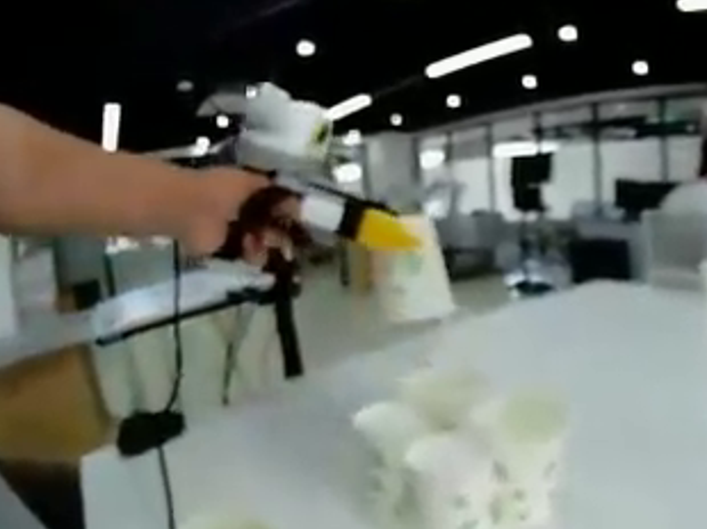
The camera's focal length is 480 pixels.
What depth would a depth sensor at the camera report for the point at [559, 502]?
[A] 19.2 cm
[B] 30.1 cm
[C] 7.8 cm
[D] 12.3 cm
[B] 30.1 cm
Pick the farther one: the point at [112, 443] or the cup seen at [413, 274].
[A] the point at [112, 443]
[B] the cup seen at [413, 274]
[A] the point at [112, 443]
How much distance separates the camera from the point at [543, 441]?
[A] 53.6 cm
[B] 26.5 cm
[B] 26.5 cm
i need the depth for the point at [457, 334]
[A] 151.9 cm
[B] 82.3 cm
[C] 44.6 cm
[B] 82.3 cm
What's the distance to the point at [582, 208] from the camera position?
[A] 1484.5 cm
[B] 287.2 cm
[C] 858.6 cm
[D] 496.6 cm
[D] 496.6 cm
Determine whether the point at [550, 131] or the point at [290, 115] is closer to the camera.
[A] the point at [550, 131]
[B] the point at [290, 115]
[B] the point at [290, 115]
